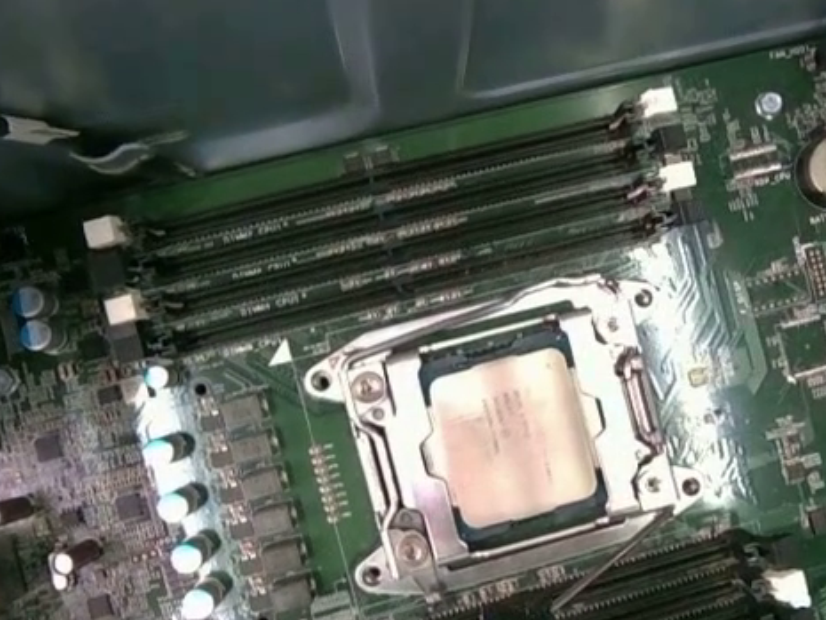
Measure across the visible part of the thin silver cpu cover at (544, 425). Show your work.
True size ≈ 8.2 cm
Endpoints: (365, 473), (650, 397)
Size in pixels = √((650 - 365)² + (473 - 397)²) = 295 px
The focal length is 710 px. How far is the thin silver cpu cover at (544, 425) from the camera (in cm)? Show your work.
Distance from the camera = focal length · true size / size in pixels = 710 · 8.2 / 295 = 19.7 cm
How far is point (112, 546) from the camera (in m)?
0.190
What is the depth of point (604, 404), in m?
0.196
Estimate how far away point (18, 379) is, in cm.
18.8
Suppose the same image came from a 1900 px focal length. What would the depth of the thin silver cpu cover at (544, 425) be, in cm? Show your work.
Distance from the camera = focal length · true size / size in pixels = 1900 · 8.2 / 295 = 52.8 cm
